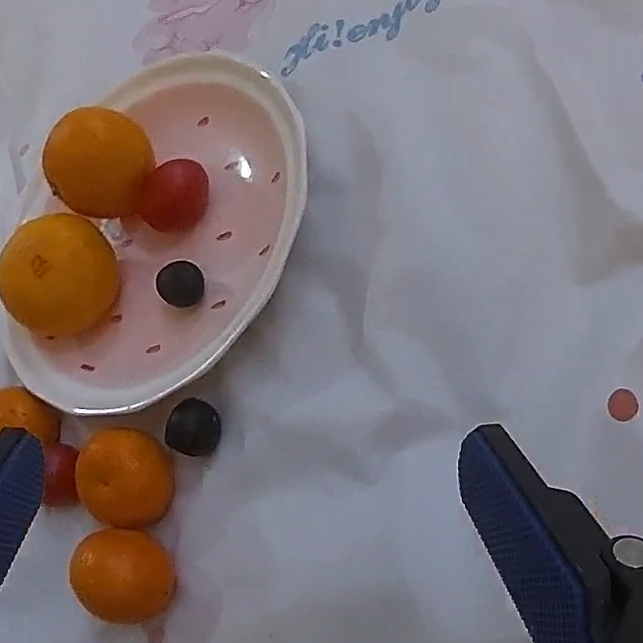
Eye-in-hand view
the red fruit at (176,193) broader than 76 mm No.
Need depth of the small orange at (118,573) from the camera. 20.5 cm.
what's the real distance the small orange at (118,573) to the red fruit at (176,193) 17.5 cm.
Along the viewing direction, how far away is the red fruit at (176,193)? 28.3 cm.
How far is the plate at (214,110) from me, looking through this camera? 31.3 cm.
